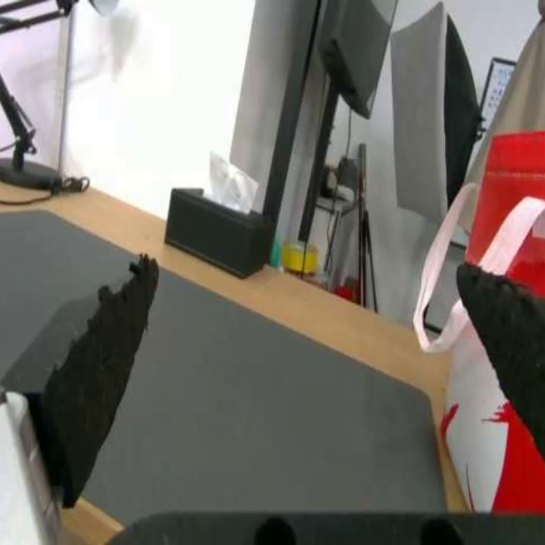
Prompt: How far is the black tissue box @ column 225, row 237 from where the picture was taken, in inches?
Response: 30.0 in

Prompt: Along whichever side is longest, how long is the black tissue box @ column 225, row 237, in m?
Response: 0.230 m

